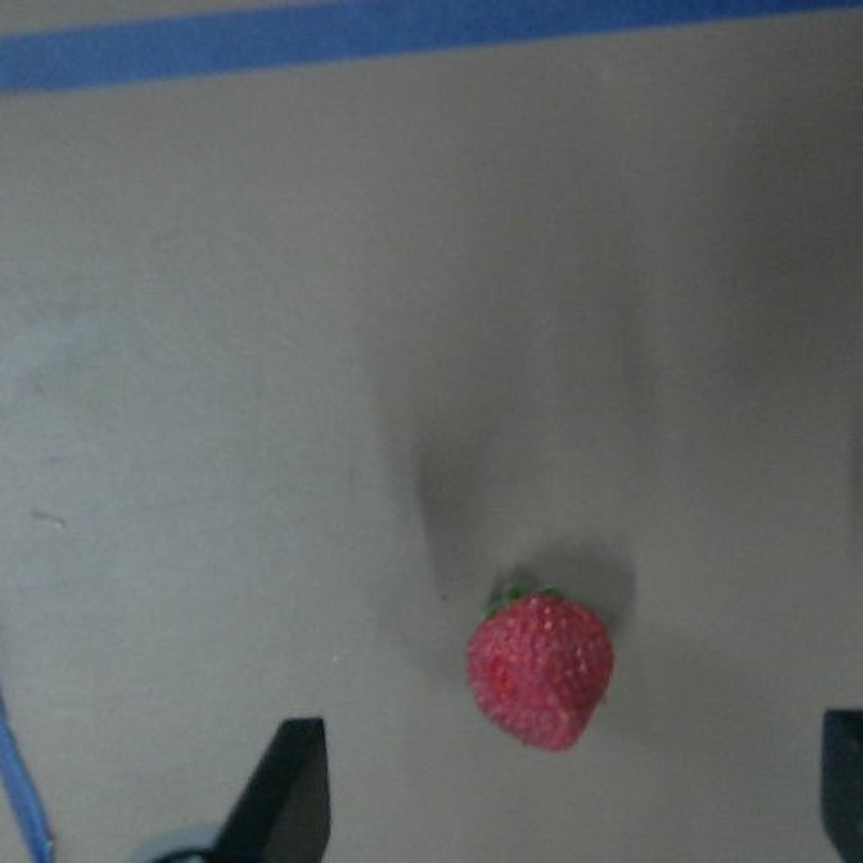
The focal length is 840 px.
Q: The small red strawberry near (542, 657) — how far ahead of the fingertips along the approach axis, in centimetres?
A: about 1.0 centimetres
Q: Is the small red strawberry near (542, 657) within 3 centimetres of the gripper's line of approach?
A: yes
